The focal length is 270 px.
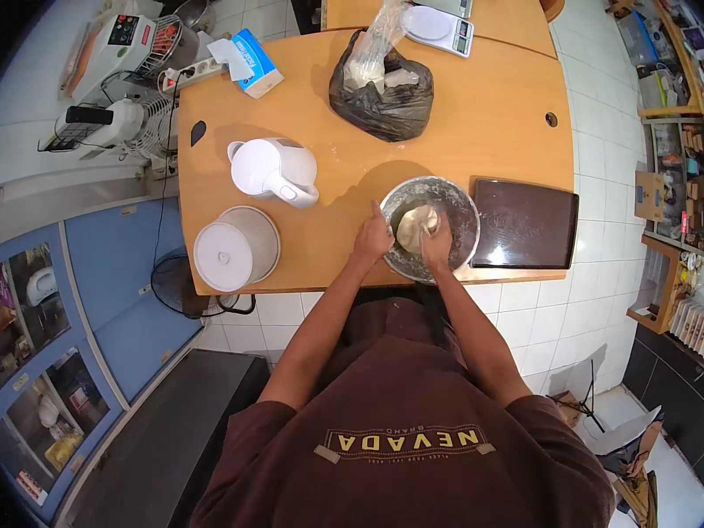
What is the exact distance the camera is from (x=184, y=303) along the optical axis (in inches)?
49.47

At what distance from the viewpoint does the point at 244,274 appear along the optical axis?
593mm

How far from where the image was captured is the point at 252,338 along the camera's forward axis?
176.1 cm

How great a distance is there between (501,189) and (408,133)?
0.287 metres

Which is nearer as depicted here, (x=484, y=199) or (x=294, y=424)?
(x=294, y=424)

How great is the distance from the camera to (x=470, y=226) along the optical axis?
0.597 meters

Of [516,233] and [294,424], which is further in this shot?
[516,233]

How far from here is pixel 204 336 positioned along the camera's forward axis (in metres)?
1.525

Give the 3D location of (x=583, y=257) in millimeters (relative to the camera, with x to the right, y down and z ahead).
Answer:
(1618, -66, 1387)

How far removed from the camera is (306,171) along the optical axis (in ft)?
2.053

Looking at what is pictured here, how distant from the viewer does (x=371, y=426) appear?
0.837 feet

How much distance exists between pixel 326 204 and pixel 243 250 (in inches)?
9.24

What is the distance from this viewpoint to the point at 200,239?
0.576 metres

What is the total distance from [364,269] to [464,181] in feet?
1.178

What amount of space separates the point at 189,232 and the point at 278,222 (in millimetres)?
323

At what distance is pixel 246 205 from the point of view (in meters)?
0.677

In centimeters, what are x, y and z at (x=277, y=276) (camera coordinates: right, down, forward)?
(-20.2, 3.4, 71.9)

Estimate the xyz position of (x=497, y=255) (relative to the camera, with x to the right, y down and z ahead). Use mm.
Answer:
(399, -27, 672)

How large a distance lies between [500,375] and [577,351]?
80.26 inches

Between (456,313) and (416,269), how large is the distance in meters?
0.197
